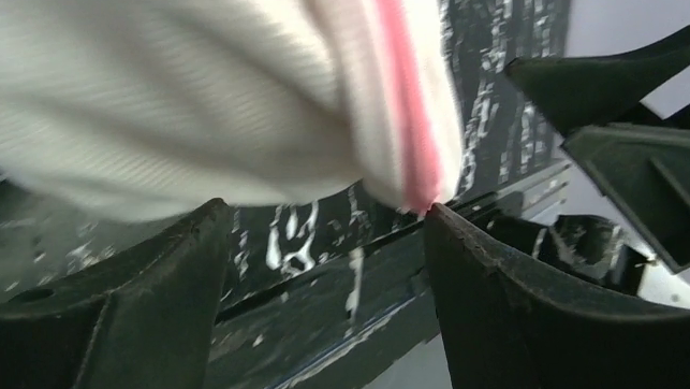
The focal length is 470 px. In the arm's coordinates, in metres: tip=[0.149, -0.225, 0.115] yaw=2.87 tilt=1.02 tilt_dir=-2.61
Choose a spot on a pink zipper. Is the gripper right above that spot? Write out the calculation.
Pink zipper: pixel (422, 164)
Going straight down, the gripper lands at: (161, 161)
Error right in the image ~ 0.009 m
Error up in the image ~ 0.018 m
Image right, in the arm's axes = (cos(yaw), sin(yaw)) = (cos(2.87), sin(2.87)) = (-0.963, 0.268)
Image up, in the arm's axes = (-sin(yaw), cos(yaw)) = (-0.268, -0.963)
Move = error right * image right + error up * image up = 0.009 * (-0.963, 0.268) + 0.018 * (-0.268, -0.963) = (-0.013, -0.015) m
New position = tip + move = (0.149, -0.225) + (-0.013, -0.015) = (0.136, -0.240) m
Distance to move = sqrt((-0.013)**2 + (-0.015)**2) = 0.01985 m
Lined up (within 0.02 m)? 0.01985 < 0.02, so yes
